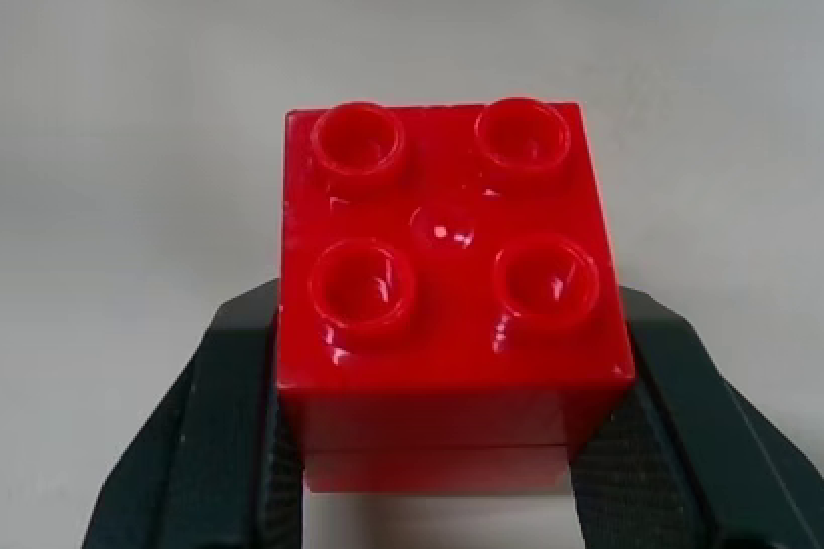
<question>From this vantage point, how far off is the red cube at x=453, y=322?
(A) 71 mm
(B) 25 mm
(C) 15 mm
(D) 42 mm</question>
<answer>A</answer>
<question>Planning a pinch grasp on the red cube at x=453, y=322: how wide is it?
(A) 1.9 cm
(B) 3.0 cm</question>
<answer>B</answer>
